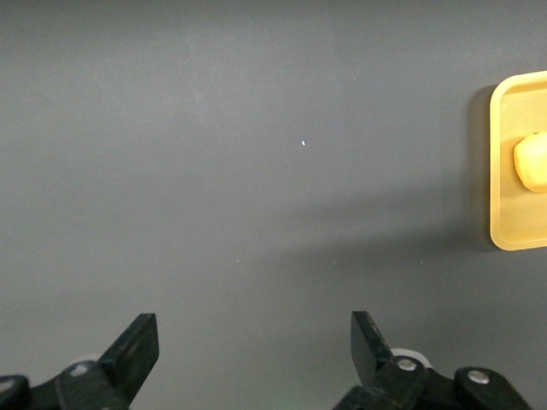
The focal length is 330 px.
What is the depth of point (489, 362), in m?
0.604
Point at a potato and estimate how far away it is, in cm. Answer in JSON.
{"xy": [532, 160], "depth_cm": 47.7}
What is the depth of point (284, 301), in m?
0.578
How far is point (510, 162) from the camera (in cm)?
51.4
